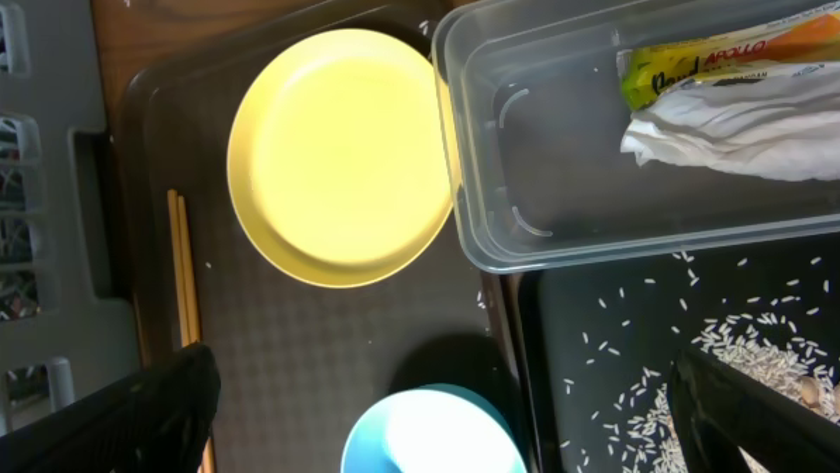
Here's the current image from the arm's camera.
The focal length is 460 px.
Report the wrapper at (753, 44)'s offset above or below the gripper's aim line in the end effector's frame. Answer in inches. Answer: It's 2.1 in up.
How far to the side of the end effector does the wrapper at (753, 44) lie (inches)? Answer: I'd say 7.0 in to the right.
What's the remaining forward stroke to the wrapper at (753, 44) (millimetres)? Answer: About 205 mm, forward only.
